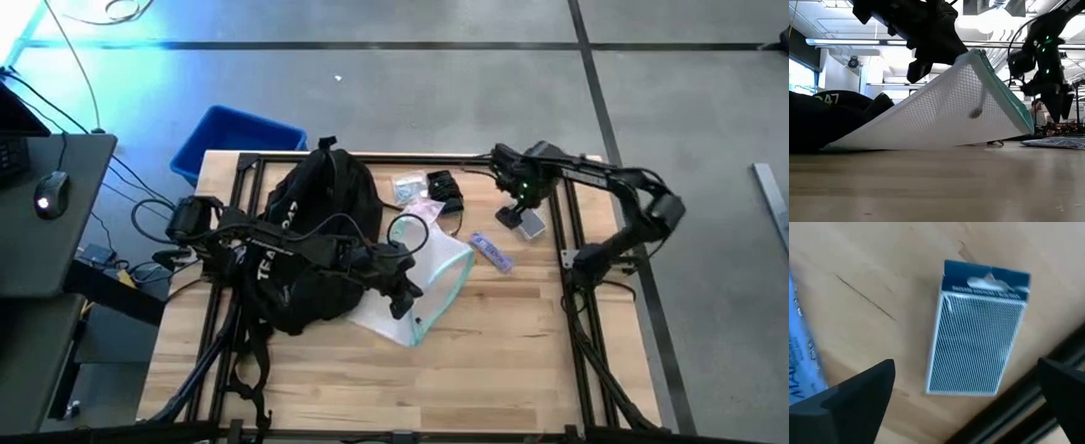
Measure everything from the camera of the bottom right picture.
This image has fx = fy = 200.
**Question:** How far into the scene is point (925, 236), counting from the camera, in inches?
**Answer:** 5.4 inches.

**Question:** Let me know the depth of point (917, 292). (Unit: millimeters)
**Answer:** 154 millimeters.

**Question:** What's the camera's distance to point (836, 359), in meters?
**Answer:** 0.170 meters.

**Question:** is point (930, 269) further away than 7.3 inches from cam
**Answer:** Nope.

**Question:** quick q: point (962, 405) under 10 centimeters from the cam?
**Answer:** Nope.

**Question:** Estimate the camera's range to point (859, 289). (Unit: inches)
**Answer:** 5.9 inches.

